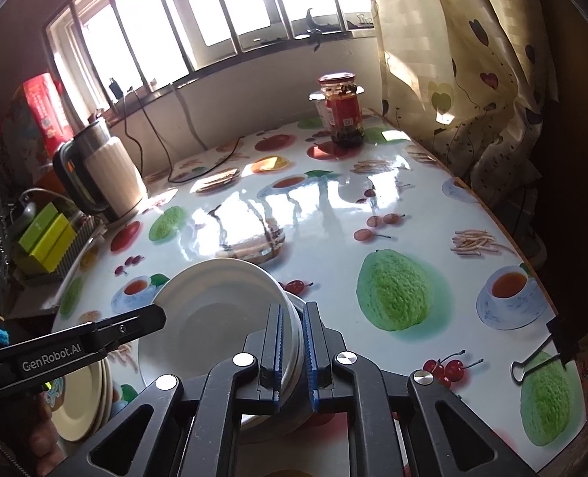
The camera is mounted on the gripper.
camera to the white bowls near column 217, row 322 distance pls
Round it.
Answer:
15 centimetres.
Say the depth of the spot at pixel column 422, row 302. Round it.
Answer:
20 centimetres.
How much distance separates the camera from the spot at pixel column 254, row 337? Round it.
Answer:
9 centimetres.
